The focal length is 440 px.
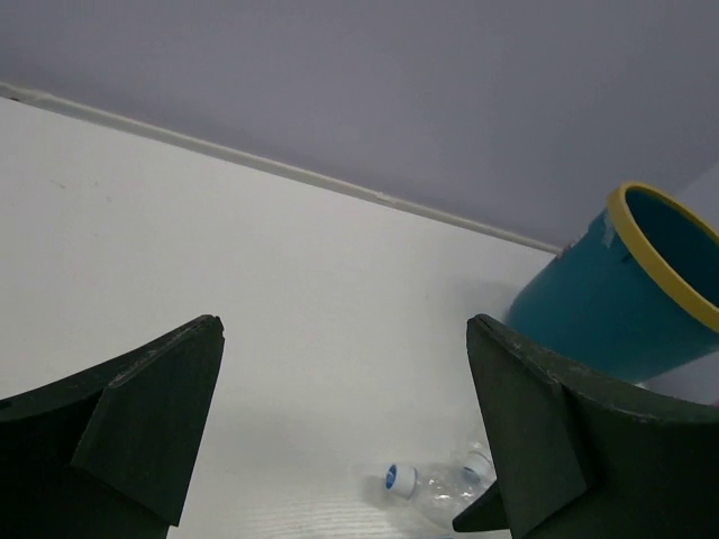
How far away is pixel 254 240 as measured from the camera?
0.601 metres

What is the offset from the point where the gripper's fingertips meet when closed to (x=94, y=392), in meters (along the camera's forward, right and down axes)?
(-0.066, -0.045, 0.006)

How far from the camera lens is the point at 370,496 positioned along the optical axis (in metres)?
0.462

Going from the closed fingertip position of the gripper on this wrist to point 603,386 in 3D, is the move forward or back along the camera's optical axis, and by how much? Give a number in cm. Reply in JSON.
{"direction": "back", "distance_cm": 6.5}

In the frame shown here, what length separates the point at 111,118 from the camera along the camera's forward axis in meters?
0.629

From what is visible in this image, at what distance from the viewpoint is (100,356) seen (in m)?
0.428

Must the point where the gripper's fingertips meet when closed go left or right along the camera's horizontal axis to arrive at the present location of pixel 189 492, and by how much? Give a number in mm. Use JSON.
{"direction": "left", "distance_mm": 151}

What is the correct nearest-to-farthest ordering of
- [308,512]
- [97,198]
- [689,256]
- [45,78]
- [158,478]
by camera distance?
[158,478]
[308,512]
[97,198]
[45,78]
[689,256]

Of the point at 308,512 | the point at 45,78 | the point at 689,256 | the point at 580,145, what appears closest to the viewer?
the point at 308,512

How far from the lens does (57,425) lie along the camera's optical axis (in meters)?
0.071

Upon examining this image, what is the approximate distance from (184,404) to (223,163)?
604 mm

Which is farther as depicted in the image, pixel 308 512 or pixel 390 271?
pixel 390 271

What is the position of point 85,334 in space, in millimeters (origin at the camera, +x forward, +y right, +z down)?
(435, -277, 58)

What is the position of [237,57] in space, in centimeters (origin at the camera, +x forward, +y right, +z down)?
(60.1, -17.2, -30.1)

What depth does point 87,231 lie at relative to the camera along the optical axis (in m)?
0.501

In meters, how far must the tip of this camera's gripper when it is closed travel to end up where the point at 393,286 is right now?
0.519

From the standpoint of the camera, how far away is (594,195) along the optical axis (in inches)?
34.33

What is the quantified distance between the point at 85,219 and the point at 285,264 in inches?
9.55

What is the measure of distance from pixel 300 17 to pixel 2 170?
1.320 ft

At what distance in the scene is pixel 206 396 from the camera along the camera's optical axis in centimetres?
13.6

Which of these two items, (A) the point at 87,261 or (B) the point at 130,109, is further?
(B) the point at 130,109

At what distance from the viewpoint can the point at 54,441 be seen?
0.070 metres

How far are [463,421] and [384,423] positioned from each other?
0.119 metres

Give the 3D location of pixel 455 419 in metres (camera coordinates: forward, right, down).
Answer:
(0.570, 0.121, 0.187)

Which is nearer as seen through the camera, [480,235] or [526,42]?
[526,42]

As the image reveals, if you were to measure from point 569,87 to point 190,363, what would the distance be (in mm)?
743

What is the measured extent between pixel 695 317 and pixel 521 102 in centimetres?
40.7
